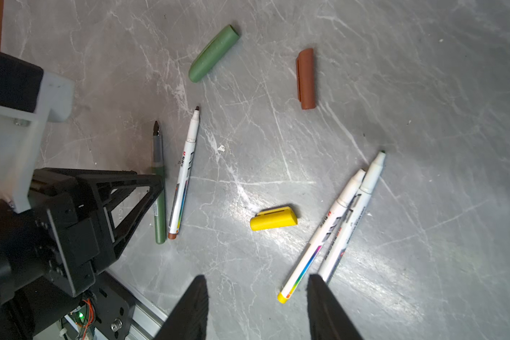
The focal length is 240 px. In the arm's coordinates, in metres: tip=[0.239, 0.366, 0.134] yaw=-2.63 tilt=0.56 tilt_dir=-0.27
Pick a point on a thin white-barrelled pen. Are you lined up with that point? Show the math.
Thin white-barrelled pen: at (181, 183)
Where the gripper would land: (312, 201)
Offset right in the image ~ -0.126 m
Offset up in the image ~ 0.006 m
Image right, in the arm's axes = (cos(yaw), sin(yaw)) = (cos(-2.63), sin(-2.63)) = (-0.872, -0.490)
Image up, in the arm's axes = (-sin(yaw), cos(yaw)) = (0.490, -0.872)
Move = offset right * image right + offset up * image up = -0.126 * (-0.872, -0.490) + 0.006 * (0.490, -0.872) = (0.113, 0.057) m
New position = tip + move = (0.239, 0.366) + (0.113, 0.057) = (0.352, 0.423) m
Distance to move = sqrt(0.113**2 + 0.057**2) = 0.127 m
Lined up (within 0.02 m)? 0.127 >= 0.02, so no
